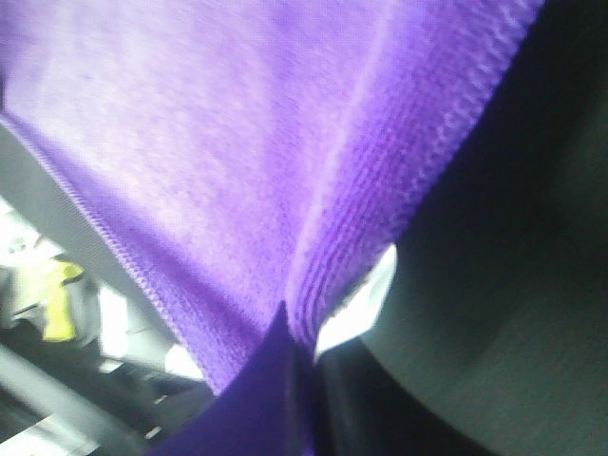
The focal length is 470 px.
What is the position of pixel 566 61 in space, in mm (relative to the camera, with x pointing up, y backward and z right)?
(32, -103, 57)

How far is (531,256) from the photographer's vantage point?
122 millimetres

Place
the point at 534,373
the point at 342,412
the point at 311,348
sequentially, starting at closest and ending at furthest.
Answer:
1. the point at 342,412
2. the point at 311,348
3. the point at 534,373

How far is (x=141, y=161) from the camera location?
0.653ft

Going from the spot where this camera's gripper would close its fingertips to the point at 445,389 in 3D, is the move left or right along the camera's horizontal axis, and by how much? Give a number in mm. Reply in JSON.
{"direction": "right", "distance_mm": 45}

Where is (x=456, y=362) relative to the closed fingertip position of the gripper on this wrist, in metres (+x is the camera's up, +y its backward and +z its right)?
(-0.015, -0.028, 0.047)

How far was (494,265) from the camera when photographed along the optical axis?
12.9 cm

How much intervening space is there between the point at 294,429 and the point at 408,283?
0.292 feet

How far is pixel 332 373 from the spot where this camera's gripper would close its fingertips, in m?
0.038

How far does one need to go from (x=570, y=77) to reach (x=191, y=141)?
12.8 centimetres

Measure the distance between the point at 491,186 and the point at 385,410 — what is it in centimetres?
7.2

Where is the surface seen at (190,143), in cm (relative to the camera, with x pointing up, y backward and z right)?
(2.6, -18.4, -4.4)

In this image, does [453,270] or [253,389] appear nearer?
[253,389]

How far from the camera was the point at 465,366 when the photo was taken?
0.146m

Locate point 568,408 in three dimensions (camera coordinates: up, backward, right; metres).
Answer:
(-0.054, -0.131, 0.072)

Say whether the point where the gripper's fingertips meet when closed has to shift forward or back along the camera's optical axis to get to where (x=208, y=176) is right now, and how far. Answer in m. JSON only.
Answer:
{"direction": "forward", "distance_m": 0.059}

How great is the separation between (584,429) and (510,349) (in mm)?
28

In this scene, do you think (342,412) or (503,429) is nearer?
(342,412)

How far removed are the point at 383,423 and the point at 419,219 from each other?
0.079 metres

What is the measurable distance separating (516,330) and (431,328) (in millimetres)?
26

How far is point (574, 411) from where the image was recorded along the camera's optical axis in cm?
13.0

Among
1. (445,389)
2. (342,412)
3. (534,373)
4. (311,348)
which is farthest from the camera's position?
(445,389)

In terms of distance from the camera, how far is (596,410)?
126 mm

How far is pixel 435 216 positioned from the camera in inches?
5.30

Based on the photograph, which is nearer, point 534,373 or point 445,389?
point 534,373

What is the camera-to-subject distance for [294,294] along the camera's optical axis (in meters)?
0.113

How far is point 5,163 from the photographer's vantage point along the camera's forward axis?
1.142 ft
